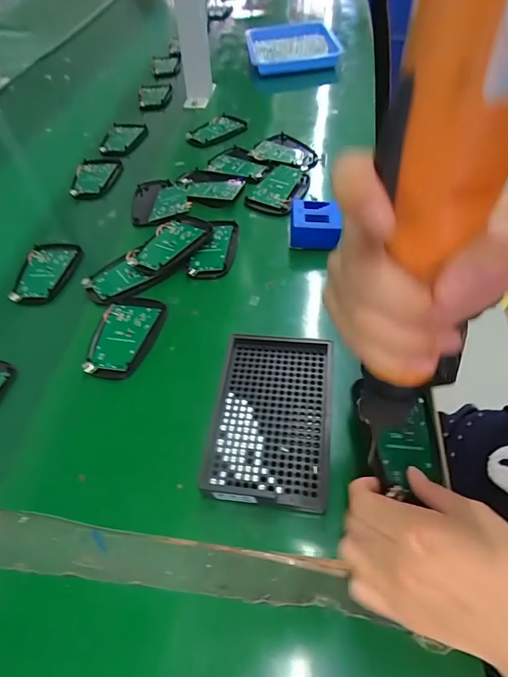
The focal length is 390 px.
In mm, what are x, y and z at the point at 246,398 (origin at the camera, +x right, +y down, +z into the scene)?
(-6, 50, 315)

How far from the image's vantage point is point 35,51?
1.018 m

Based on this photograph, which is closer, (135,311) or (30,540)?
(30,540)

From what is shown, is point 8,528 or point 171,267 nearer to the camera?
point 8,528

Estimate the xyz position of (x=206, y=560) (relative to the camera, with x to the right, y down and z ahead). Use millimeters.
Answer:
(-32, 150, 256)

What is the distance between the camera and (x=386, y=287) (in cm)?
14.8

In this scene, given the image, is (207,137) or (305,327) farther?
(207,137)

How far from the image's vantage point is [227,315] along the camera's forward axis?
398 mm

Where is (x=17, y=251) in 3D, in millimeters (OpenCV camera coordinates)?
(-666, -243, 1087)

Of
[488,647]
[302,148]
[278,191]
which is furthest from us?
[302,148]

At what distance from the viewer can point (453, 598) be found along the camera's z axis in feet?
0.610

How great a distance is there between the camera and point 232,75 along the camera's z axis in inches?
27.08

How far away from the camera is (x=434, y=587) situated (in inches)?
7.47

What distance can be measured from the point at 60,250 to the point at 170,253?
5.77 inches

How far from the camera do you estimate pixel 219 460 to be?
0.934 ft

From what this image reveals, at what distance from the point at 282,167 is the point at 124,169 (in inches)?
10.42

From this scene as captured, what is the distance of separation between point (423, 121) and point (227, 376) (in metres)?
0.242

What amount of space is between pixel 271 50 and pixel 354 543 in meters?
0.901

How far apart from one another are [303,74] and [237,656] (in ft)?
2.830

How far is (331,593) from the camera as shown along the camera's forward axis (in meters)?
0.238

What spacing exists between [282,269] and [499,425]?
0.273 metres

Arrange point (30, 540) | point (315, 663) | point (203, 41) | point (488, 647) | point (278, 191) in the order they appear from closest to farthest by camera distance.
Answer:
point (488, 647) < point (315, 663) < point (30, 540) < point (278, 191) < point (203, 41)

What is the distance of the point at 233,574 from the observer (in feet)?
0.819
